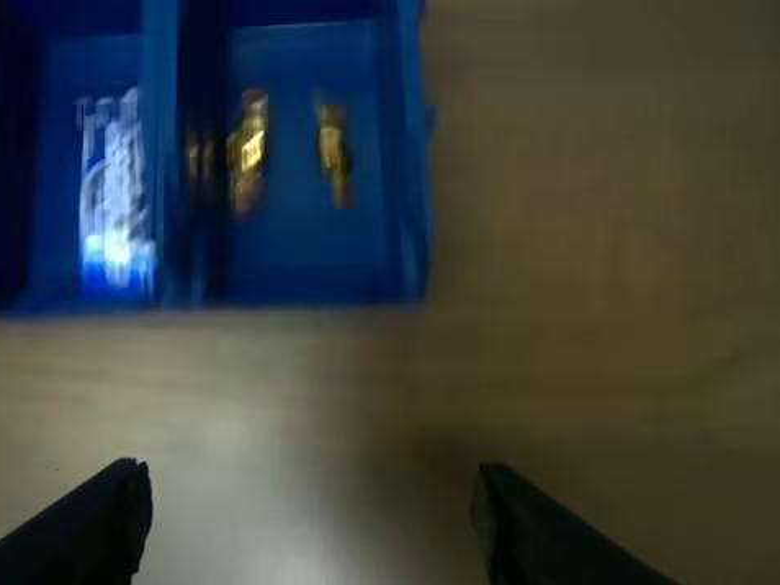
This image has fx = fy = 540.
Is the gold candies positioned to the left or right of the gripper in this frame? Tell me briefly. I'm going with left.
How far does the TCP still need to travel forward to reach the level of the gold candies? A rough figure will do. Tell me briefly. 21 cm more.
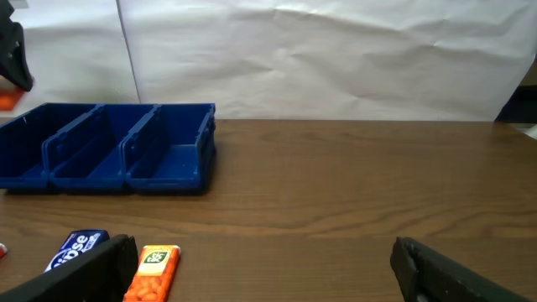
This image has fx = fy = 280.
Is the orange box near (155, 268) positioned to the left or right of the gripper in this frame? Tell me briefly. I'm going with left.
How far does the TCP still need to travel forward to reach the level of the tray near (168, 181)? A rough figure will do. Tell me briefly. 23 cm more.
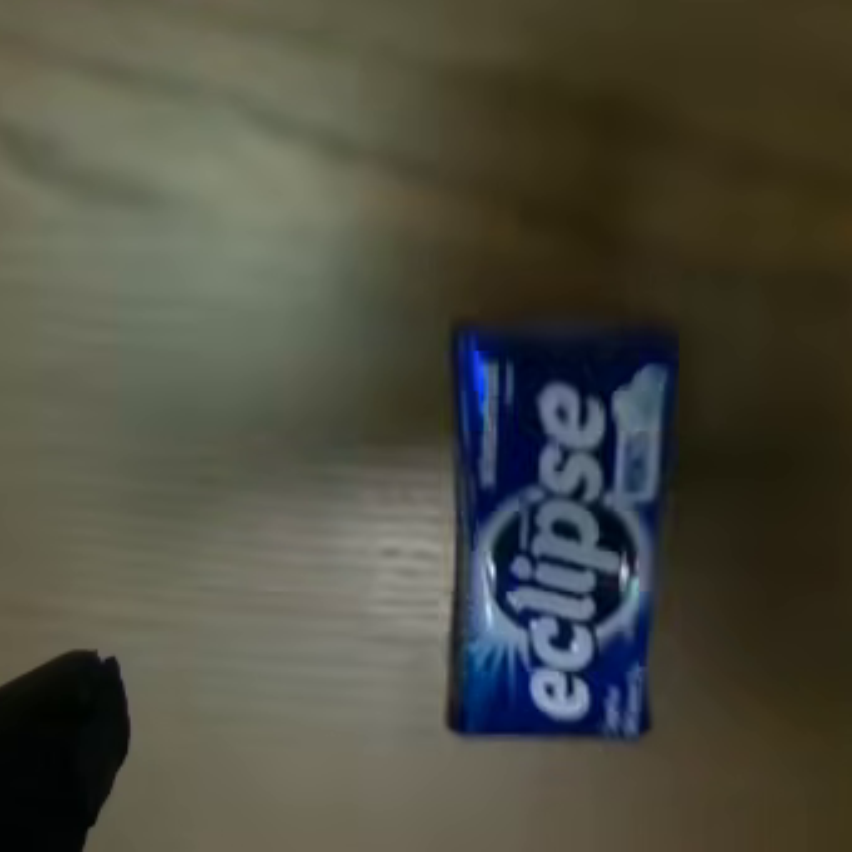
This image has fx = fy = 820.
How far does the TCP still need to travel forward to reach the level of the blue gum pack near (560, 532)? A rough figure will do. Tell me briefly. 4 cm more.
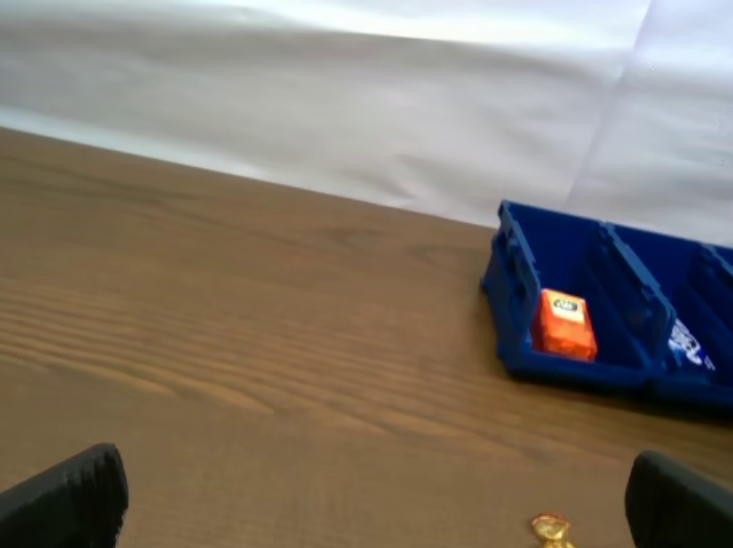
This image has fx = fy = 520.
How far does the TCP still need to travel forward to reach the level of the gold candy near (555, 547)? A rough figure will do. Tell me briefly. 11 cm more.
